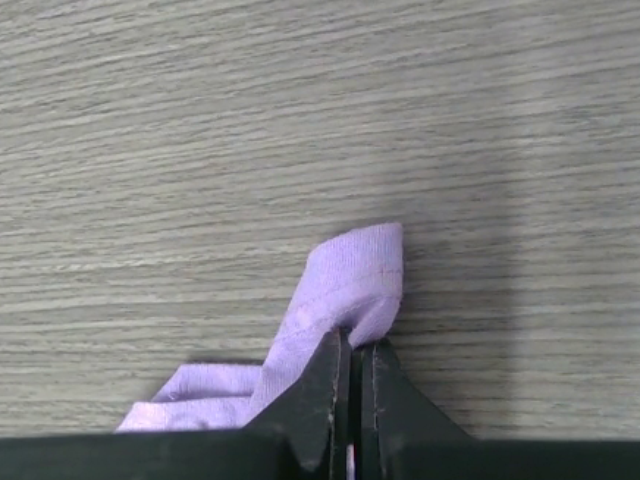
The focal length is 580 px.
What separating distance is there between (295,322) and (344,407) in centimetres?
6.0

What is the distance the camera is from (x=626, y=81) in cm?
12.7

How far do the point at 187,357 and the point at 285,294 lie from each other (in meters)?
0.037

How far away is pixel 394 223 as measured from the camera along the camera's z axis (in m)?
0.142

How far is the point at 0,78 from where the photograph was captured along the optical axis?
0.619ft

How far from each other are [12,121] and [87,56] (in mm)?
34

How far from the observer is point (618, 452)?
0.032 metres

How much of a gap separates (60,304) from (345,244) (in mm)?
97

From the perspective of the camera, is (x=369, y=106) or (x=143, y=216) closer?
(x=369, y=106)

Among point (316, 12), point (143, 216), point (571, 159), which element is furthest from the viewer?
point (143, 216)

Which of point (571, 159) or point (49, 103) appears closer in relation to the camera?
point (571, 159)

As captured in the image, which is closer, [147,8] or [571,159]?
[571,159]

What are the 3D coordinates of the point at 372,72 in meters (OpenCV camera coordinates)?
(0.013, -0.042, 0.147)

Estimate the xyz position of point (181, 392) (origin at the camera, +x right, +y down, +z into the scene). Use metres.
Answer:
(-0.040, 0.045, 0.169)

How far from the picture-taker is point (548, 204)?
0.133 metres

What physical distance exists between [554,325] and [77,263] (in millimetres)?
140

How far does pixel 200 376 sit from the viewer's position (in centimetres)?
16.7

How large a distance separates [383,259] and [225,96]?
0.064 metres

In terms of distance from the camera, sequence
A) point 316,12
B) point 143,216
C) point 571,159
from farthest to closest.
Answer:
point 143,216, point 316,12, point 571,159

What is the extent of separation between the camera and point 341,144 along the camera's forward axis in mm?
151

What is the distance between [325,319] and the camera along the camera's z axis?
14.6 cm

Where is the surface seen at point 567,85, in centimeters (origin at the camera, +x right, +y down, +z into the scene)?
(5.8, -3.6, 13.1)

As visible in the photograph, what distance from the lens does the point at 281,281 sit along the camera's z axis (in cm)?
15.8
